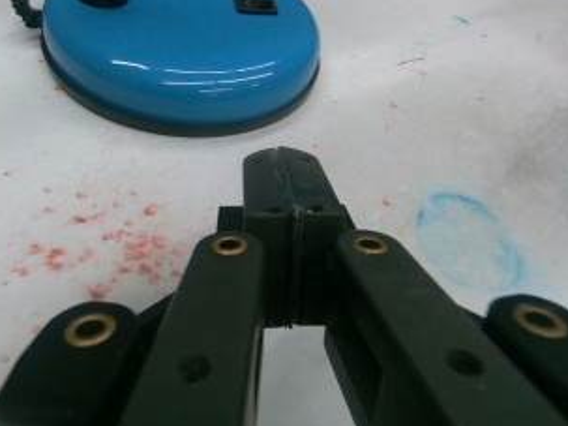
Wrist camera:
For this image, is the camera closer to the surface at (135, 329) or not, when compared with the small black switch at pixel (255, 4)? Yes
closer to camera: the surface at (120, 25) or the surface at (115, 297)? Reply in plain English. Going with the surface at (115, 297).
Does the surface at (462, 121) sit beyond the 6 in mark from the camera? Yes
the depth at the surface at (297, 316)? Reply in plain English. Depth: 4 in.
